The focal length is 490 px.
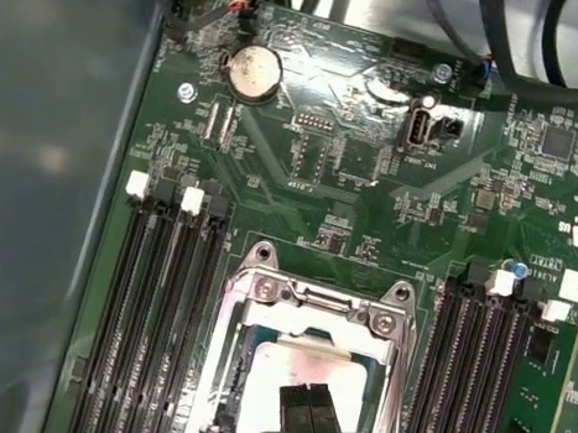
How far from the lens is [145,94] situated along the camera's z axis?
0.628 ft

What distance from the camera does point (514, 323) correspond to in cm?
18.7

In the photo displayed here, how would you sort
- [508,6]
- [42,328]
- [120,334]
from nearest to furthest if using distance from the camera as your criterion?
[42,328], [120,334], [508,6]

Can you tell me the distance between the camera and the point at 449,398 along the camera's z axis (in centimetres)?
18.8

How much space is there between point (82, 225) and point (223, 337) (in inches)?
2.62

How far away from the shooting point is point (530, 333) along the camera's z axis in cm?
18.4

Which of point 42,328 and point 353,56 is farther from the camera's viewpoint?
point 353,56

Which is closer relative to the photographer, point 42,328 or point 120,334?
point 42,328

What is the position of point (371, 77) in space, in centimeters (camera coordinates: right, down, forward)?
(3.3, -5.5, 19.4)

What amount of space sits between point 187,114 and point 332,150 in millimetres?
58

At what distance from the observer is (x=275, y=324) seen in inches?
7.21

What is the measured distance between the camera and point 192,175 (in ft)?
0.627

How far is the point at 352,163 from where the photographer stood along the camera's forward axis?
0.193 meters

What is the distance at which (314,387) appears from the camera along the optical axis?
14.9 centimetres

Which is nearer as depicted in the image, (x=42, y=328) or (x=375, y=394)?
(x=42, y=328)

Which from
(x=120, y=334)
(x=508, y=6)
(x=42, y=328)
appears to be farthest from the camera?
(x=508, y=6)

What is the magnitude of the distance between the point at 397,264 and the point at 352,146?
4.9 centimetres

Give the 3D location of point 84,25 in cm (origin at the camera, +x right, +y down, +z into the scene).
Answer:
(-5.8, -5.4, 13.6)

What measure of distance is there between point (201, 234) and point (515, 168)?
0.126m

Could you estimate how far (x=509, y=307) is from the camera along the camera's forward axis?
18.5 centimetres

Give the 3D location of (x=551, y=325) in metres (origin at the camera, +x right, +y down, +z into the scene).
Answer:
(0.092, 0.039, 0.174)

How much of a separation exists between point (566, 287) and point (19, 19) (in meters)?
0.203

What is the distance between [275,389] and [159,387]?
4.5cm
